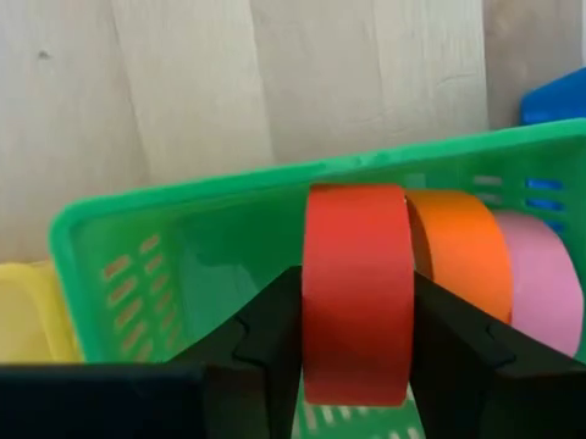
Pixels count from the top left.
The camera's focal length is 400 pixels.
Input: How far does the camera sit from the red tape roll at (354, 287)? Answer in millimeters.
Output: 85 millimeters
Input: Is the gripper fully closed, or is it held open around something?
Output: Held open around an object
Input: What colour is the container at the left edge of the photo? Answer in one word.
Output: Yellow
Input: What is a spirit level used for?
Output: It is used to check whether a surface is perfectly horizontal or vertical.
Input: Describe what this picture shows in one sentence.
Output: A black gripper holds a red rounded object over a green basket containing an orange and a pink object, on a light wooden surface.
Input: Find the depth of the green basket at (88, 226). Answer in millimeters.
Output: 99 millimeters
